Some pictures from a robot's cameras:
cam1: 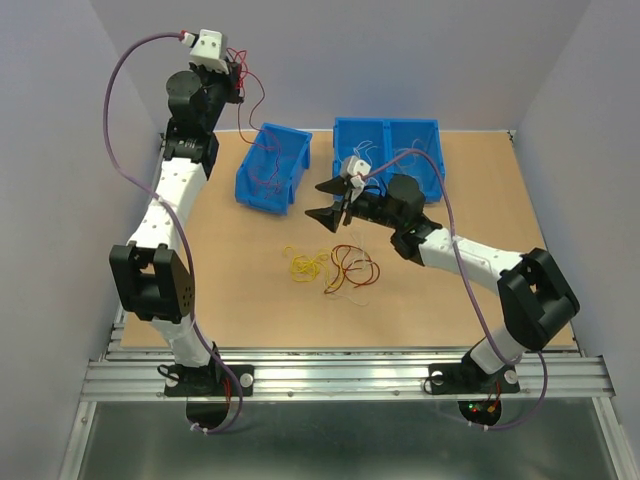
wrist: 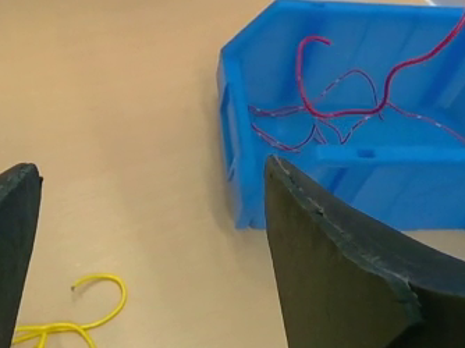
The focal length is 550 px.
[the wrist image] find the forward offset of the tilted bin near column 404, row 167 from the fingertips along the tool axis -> Estimated 10.4 centimeters.
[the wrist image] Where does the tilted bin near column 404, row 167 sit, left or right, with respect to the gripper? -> Should be right.
